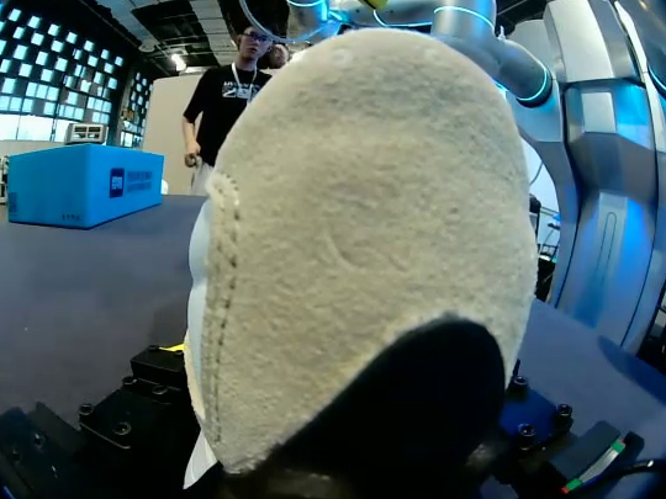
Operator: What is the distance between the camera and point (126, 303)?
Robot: 14.7 centimeters.
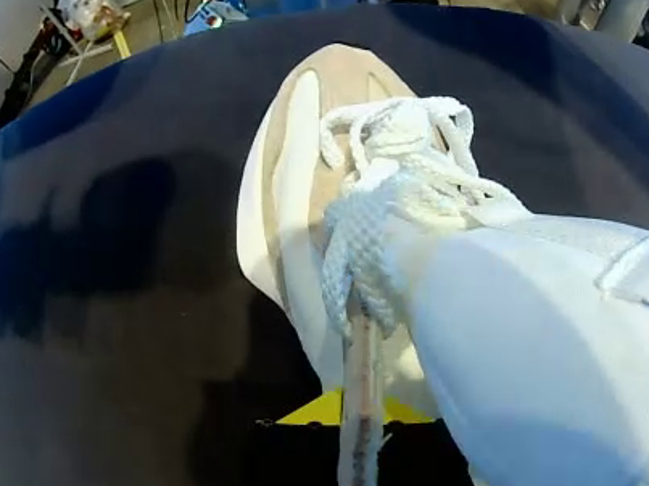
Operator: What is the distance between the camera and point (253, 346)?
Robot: 19.2 centimeters.
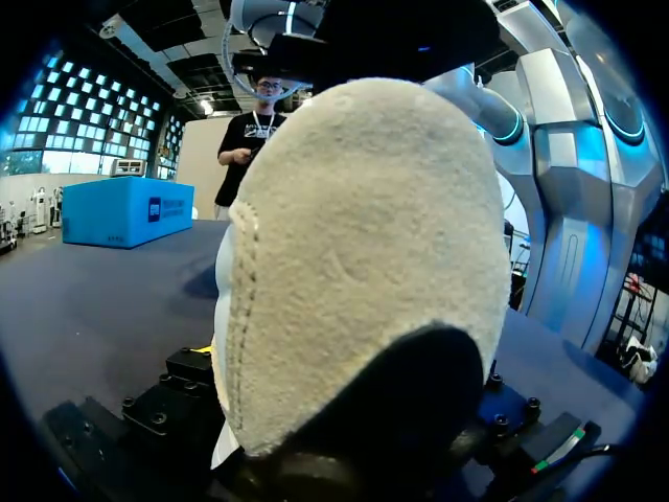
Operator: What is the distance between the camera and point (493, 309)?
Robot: 4.1 centimeters.
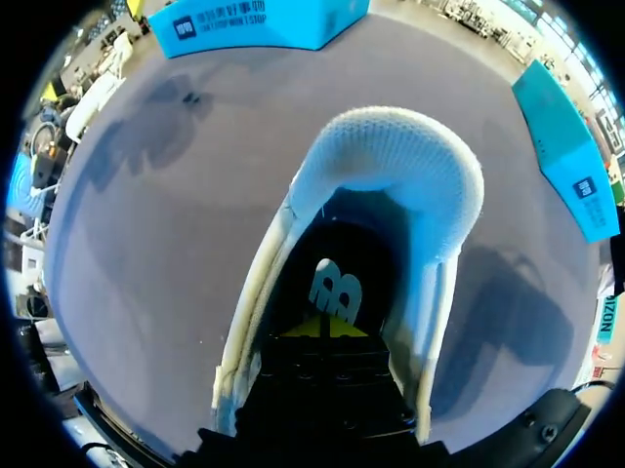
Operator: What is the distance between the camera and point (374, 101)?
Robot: 17.9 centimeters.
